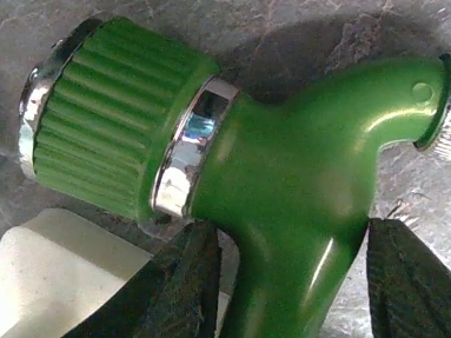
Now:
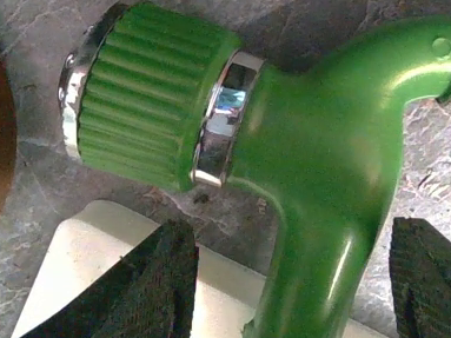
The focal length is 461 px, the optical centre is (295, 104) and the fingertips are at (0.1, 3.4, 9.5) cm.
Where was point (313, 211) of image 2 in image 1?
[279, 244]
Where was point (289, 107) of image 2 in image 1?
[260, 141]
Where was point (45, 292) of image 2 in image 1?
out of view
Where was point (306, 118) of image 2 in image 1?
[277, 153]
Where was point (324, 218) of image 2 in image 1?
[291, 251]
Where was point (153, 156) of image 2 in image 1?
[112, 181]
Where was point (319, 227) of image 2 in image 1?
[286, 259]
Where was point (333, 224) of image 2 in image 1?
[301, 257]
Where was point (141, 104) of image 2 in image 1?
[104, 127]
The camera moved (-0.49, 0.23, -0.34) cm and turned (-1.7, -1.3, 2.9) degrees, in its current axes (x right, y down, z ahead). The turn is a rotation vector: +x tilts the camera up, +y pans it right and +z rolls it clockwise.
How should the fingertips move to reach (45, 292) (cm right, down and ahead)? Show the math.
Match in image 1: out of view, so can't triangulate
Estimated depth ~ 12.0 cm
Right of the camera = (x - centre x) * depth / focal length = (45 - 295) * 12.0 / 461 = -6.5 cm
Down from the camera = (y - centre y) * depth / focal length = (292 - 104) * 12.0 / 461 = 4.9 cm
From the fingertips = (right, down, depth) - fingertips = (-6.5, 4.9, 12.0) - (0.1, 3.4, 9.5) = (-6.6, 1.5, 2.5) cm
Between the fingers? no
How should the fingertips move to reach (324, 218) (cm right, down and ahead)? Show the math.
Match in image 1: (291, 251)
Lens distortion: small
Corrected for the turn = (291, 251) rotated by (1.7, 1.3, -2.9) degrees = (308, 236)
Disparity in y = 236 - 218 = 18 px
Pixels from centre = 236 - 104 = 132 px
Depth = (focal length * move down - pixels from centre * move ahead) / disparity = (461 * 0.23 - 132 * (-0.34)) / 18 = (106.03 - (-44.88)) / 18 = 150.91 / 18 = 8.4 cm
Right of the camera = (x - centre x) * depth / focal length = (324 - 295) * 8.4 / 461 = 0.5 cm
Down from the camera = (y - centre y) * depth / focal length = (218 - 104) * 8.4 / 461 = 2.1 cm
From the fingertips = (right, down, depth) - fingertips = (0.5, 2.1, 8.4) - (0.1, 3.4, 9.5) = (0.4, -1.3, -1.1) cm
Between the fingers? maybe
